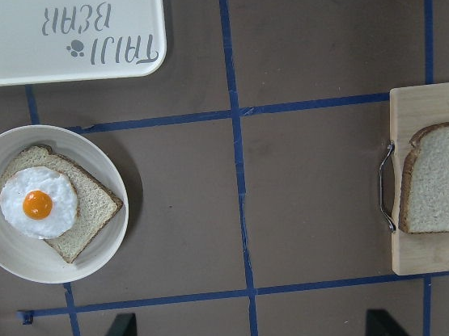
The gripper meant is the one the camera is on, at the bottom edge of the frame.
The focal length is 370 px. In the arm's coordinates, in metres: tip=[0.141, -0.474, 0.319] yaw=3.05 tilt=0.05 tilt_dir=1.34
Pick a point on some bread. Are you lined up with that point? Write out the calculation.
Bread: at (439, 186)
Spot straight below the gripper: (232, 195)
Offset right in the picture ≈ 0.251 m
Offset up in the picture ≈ 0.012 m
Picture right, in the arm's axes = (cos(yaw), sin(yaw)) = (cos(3.05), sin(3.05)) = (-0.996, 0.091)
Picture up, in the arm's axes = (-sin(yaw), cos(yaw)) = (-0.091, -0.996)
Move = offset right × picture right + offset up × picture up = 0.251 × (-0.996, 0.091) + 0.012 × (-0.091, -0.996) = (-0.251, 0.011) m
New position = tip + move = (0.141, -0.474) + (-0.251, 0.011) = (-0.110, -0.463) m
Length of the move = √((-0.251)² + 0.011²) = 0.251 m
Lined up (within 0.02 m)? 0.251 ≥ 0.02, so no
